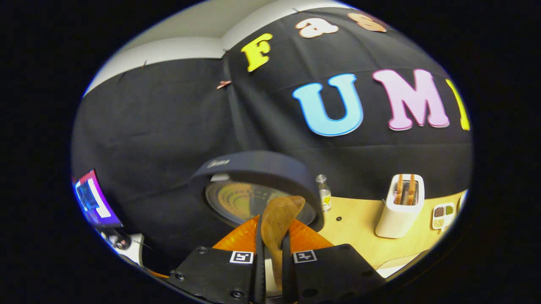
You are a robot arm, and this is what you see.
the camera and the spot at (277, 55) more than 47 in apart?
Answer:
No
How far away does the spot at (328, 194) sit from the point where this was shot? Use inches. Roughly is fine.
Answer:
20 in
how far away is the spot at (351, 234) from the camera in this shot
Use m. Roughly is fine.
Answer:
0.34 m
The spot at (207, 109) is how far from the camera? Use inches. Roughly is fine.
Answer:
35 in
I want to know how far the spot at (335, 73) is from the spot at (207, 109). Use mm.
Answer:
884 mm
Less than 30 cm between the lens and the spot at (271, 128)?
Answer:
No
